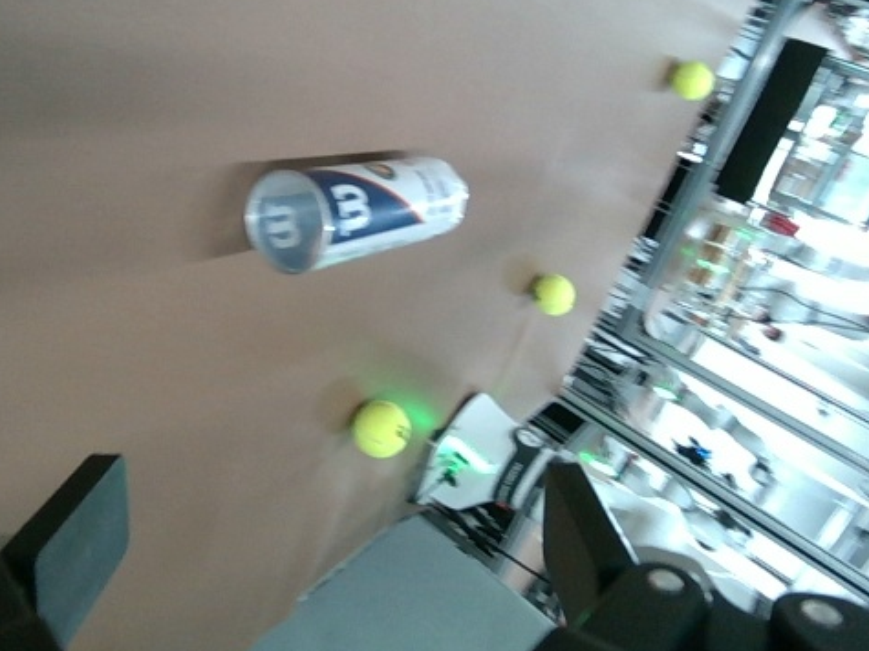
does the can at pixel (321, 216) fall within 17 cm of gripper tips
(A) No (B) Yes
(A)
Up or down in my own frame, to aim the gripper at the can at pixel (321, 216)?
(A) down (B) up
(B)
